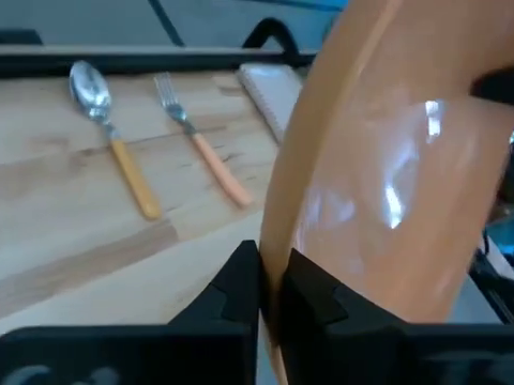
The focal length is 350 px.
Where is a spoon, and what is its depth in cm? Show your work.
Position in the image: (91, 95)
Opposite edges: (75, 62), (153, 218)
Size in the image = √((153 − 75)² + (218 − 62)²) = 174 px
Physical size ≈ 19.7 cm
Depth = focal length × physical size / size in the image = 350 × 19.7 / 174 = 39.6 cm
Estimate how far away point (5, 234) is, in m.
0.293
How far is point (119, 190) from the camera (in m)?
0.365
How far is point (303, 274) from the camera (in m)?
0.080
